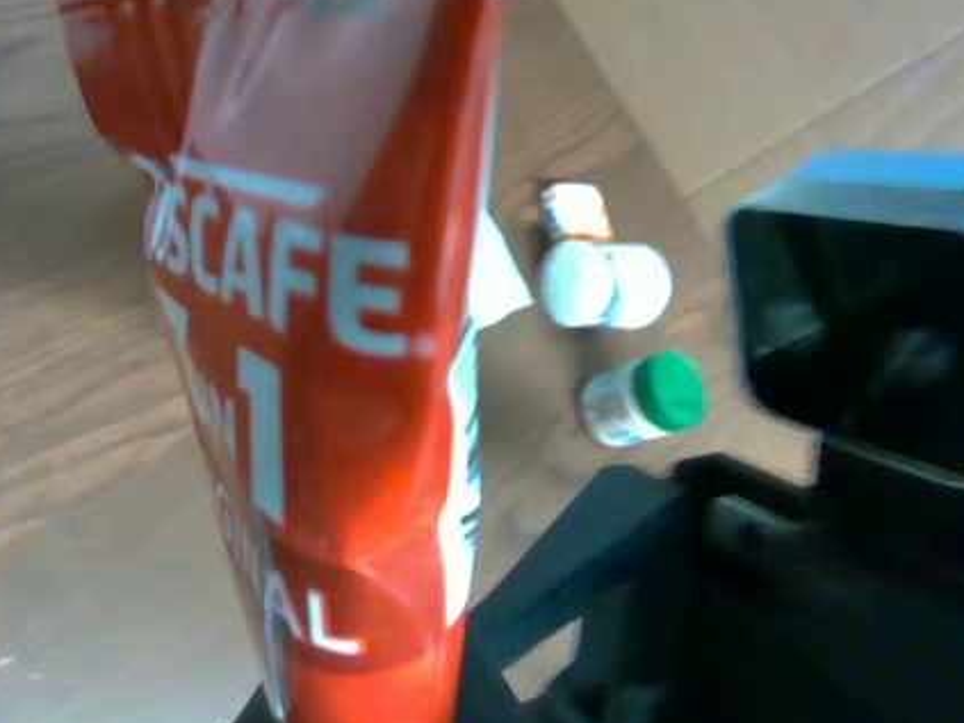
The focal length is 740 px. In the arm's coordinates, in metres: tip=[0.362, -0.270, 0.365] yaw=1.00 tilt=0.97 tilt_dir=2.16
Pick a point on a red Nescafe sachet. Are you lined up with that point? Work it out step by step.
Red Nescafe sachet: at (329, 361)
Going straight down, the gripper lands at: (18, 659)
Offset right in the picture ≈ -0.028 m (as if seen from straight overhead; perspective puts the point's pixel right of the landing spot)
Offset up in the picture ≈ 0.015 m
Picture right, in the arm's axes = (cos(yaw), sin(yaw)) = (cos(1.00), sin(1.00)) = (0.540, 0.841)
Picture up, in the arm's axes = (-sin(yaw), cos(yaw)) = (-0.841, 0.540)
Move = offset right · picture right + offset up · picture up = -0.028 · (0.540, 0.841) + 0.015 · (-0.841, 0.540) = (-0.028, -0.015) m
Goal = tip + move = (0.362, -0.270) + (-0.028, -0.015) = (0.334, -0.285) m
Length of the move = √((-0.028)² + (-0.015)²) = 0.032 m
Lined up (within 0.02 m)? 0.032 ≥ 0.02, so no
